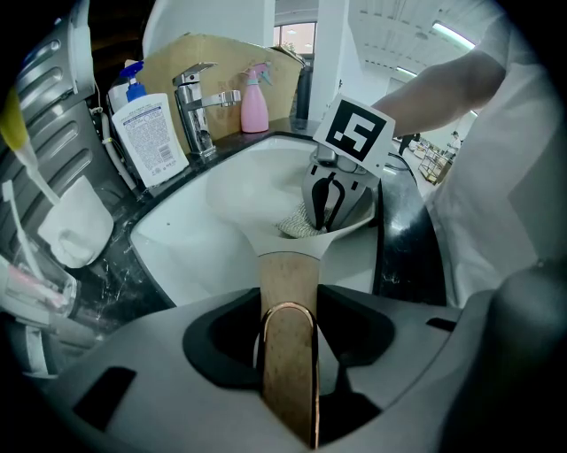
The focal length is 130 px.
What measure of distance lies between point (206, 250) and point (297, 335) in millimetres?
177

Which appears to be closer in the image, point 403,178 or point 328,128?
point 328,128

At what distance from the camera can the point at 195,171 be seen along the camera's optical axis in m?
0.211

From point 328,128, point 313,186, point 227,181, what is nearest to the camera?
point 328,128

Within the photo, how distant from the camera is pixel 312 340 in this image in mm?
64

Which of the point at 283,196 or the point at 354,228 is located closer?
the point at 354,228

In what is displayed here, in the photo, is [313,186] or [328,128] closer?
[328,128]

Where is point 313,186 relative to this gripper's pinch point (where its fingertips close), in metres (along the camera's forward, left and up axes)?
(0.100, -0.039, 0.115)

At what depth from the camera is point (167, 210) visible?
191 millimetres

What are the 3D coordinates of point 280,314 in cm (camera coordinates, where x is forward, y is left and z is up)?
(7.6, 0.2, -5.8)

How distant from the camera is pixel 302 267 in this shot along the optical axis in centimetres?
11.7

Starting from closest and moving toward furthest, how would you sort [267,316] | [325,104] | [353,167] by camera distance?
[267,316], [353,167], [325,104]

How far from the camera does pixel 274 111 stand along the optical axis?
1.483 ft

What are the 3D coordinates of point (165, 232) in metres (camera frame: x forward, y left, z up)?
(0.193, 0.211, -0.015)

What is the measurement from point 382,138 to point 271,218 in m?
0.222

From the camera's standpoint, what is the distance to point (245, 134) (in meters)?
0.340

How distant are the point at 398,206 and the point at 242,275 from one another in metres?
0.240

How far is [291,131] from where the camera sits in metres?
0.371

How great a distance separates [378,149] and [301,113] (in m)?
1.626

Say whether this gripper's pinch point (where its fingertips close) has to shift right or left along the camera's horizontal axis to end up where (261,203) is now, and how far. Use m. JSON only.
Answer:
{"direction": "left", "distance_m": 0.058}

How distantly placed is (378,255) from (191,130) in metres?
0.374

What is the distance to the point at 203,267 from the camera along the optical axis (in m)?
0.167

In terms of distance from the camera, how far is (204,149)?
0.251 metres

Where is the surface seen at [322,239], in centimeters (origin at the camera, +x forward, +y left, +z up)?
(13.4, -3.9, -1.6)

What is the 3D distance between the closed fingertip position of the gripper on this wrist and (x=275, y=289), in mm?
20

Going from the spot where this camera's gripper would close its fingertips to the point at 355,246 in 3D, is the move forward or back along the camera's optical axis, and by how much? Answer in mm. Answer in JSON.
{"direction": "forward", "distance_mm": 50}

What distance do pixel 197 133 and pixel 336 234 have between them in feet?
1.050
